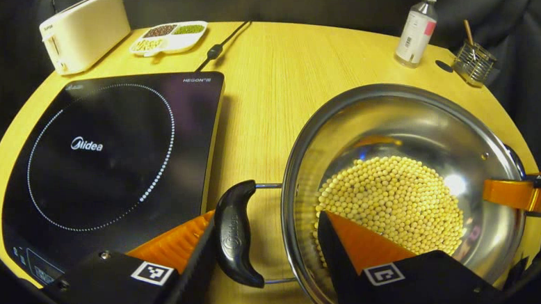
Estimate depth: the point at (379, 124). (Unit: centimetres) 20.6 centimetres.
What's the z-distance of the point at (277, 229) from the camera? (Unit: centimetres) 18.9 centimetres.
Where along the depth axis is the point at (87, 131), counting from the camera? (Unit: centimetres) 17.8 centimetres.
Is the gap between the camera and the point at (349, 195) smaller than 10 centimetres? No.
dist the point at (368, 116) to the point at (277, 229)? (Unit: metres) 0.146 metres.
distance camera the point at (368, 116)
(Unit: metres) 0.197 metres.
